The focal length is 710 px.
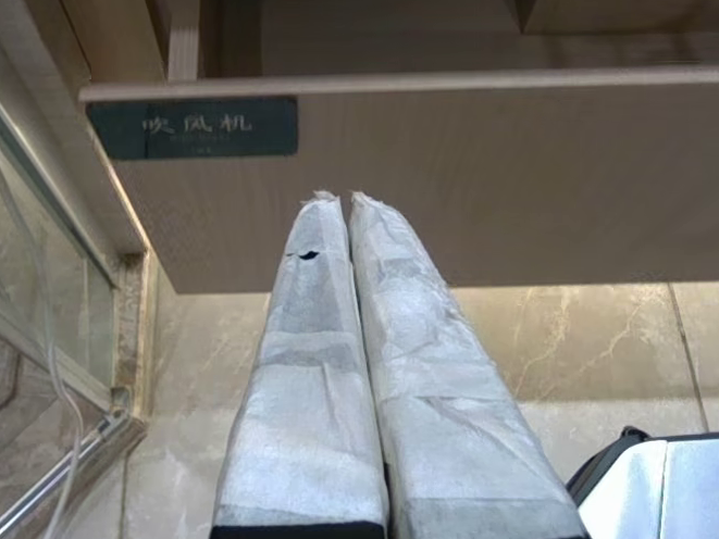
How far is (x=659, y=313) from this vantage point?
31.89 inches

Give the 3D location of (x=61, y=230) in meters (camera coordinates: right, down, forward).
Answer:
(-0.246, -0.031, 0.555)

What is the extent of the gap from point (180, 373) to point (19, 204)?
1.050 ft

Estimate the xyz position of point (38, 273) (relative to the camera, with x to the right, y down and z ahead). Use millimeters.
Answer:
(-235, 4, 490)

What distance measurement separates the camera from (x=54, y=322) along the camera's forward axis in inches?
20.46

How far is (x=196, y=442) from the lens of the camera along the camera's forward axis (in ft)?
2.333

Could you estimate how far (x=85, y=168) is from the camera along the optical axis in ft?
1.896

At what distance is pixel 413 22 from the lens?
595 mm

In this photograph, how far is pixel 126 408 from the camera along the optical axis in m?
0.655

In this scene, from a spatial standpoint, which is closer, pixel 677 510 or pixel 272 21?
pixel 677 510

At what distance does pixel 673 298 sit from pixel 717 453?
28.5 cm

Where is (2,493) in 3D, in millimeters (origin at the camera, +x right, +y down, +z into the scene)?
(-328, 207, 614)

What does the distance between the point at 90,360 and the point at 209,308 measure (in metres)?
0.175

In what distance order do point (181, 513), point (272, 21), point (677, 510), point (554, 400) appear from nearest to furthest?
point (677, 510) < point (272, 21) < point (181, 513) < point (554, 400)

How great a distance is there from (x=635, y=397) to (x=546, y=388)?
0.301 ft

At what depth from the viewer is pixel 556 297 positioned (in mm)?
801

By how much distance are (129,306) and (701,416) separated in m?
0.601

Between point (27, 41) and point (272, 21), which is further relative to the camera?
point (272, 21)

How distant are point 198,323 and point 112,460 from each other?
0.171m

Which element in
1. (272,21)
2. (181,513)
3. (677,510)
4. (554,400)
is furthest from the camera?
(554,400)

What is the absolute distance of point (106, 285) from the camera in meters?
0.687

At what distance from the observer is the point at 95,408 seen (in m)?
0.617

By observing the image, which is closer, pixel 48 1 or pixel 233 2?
pixel 48 1
